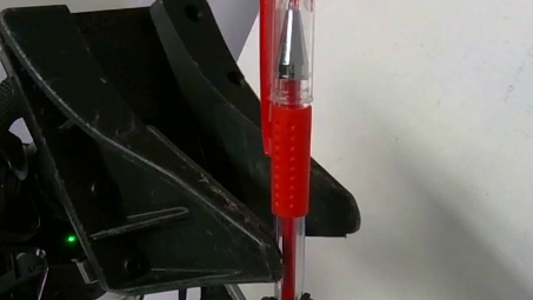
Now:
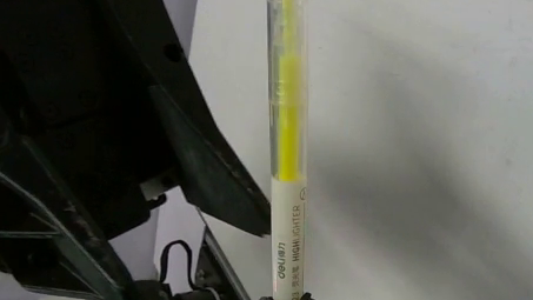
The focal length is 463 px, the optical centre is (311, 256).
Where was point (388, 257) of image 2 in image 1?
out of view
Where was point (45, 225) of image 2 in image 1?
moved
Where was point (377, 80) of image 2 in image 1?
[460, 188]
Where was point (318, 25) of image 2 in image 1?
[400, 120]
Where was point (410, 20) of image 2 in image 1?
[503, 150]
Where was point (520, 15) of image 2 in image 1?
out of view
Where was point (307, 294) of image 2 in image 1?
on the gripper
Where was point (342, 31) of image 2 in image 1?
[428, 135]
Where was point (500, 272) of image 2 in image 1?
out of view
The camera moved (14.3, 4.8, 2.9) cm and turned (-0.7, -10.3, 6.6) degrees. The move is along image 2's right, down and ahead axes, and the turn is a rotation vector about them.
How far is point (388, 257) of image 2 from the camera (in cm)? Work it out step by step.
In image 1: out of view, so can't triangulate
Depth ≈ 35.1 cm
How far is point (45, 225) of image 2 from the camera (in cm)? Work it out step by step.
In image 1: it moved, so can't triangulate
Depth ≈ 16.2 cm
